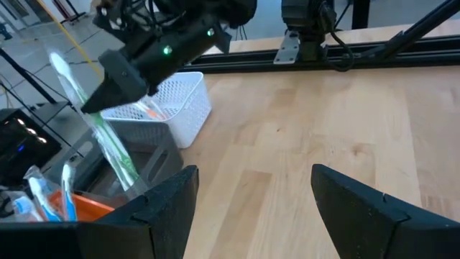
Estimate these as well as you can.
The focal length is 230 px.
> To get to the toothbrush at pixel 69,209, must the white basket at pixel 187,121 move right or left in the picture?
Left
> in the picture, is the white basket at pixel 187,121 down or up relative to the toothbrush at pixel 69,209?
Up
